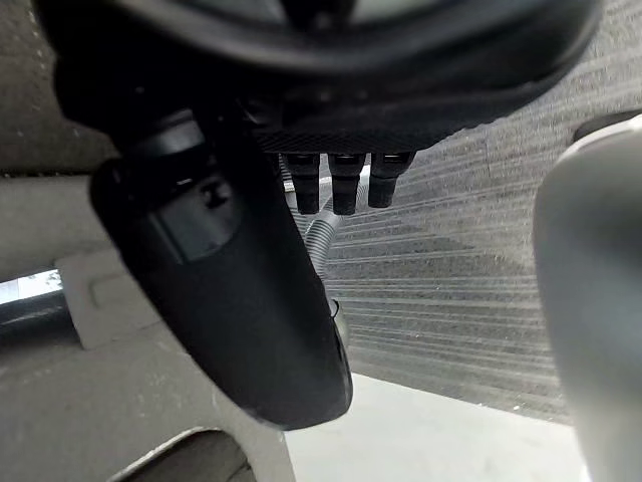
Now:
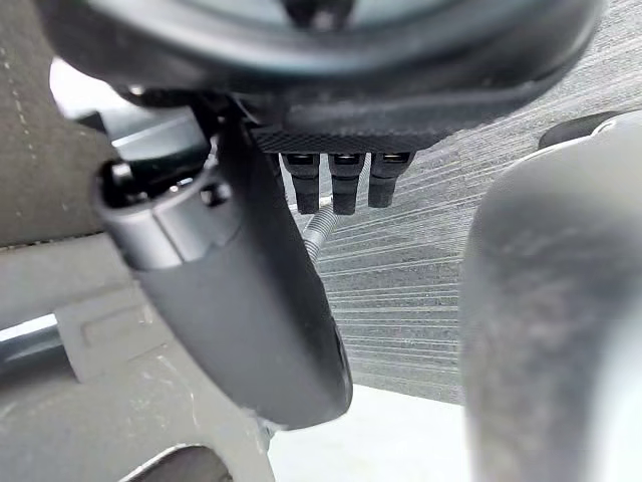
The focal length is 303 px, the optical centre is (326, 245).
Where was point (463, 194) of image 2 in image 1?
[486, 185]
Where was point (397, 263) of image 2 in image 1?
[409, 254]
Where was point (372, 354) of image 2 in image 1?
[375, 345]
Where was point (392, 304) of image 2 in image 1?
[400, 296]
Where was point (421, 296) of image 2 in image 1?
[431, 289]
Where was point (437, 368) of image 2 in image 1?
[442, 363]
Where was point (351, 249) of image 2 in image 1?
[361, 237]
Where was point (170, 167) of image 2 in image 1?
on the gripper
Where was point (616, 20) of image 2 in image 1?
out of view
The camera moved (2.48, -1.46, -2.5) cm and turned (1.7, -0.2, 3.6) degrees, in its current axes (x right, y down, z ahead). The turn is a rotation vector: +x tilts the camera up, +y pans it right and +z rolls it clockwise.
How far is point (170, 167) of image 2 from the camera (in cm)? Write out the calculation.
In image 1: it moves with the camera, so can't triangulate
Depth ~ 5.6 cm
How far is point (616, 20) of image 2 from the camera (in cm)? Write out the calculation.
In image 1: out of view, so can't triangulate
Depth ~ 41.7 cm
